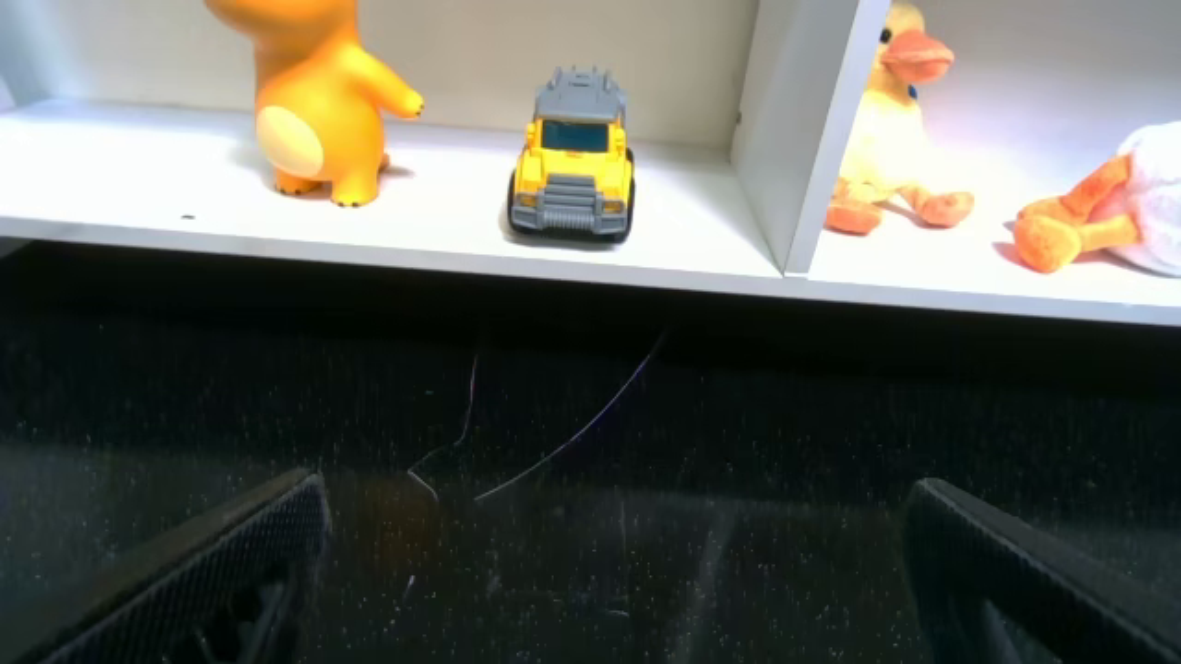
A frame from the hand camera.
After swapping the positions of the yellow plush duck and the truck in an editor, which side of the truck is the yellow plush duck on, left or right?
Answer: Left.
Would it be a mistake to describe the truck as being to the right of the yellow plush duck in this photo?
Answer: Yes.
